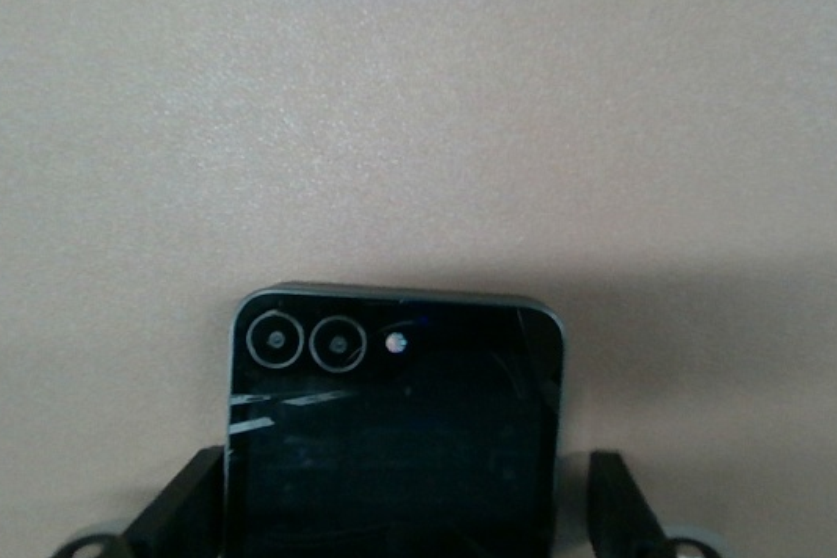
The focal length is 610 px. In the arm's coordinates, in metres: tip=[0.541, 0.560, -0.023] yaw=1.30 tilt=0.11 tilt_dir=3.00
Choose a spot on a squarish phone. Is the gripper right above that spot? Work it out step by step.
Squarish phone: at (392, 455)
Going straight down, the gripper lands at: (417, 467)
Gap right in the image ≈ -0.002 m
Gap up in the image ≈ 0.015 m
Image right, in the arm's axes = (cos(yaw), sin(yaw)) = (cos(1.30), sin(1.30)) = (0.267, 0.964)
Image up, in the arm's axes = (-sin(yaw), cos(yaw)) = (-0.964, 0.267)
Move = gap right × image right + gap up × image up = -0.002 × (0.267, 0.964) + 0.015 × (-0.964, 0.267) = (-0.015, 0.002) m
Target = tip + move = (0.541, 0.560) + (-0.015, 0.002) = (0.526, 0.562) m
Length of the move = √((-0.015)² + 0.002²) = 0.015 m
Lined up (within 0.02 m)? 0.015 < 0.02, so yes
